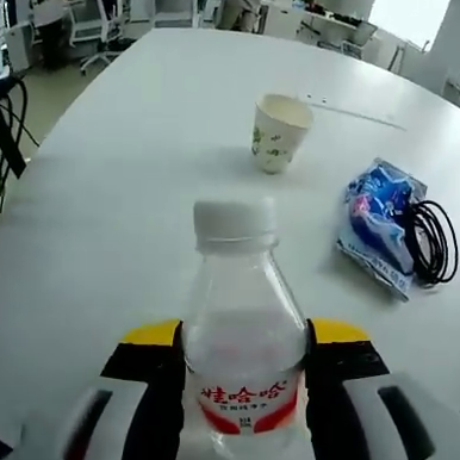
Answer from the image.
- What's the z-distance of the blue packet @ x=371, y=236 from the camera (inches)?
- 9.9 inches
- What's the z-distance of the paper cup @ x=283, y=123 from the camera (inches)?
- 9.9 inches
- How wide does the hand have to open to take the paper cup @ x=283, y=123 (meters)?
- 0.058 meters
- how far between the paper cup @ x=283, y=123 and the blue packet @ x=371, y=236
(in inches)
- 6.1 inches
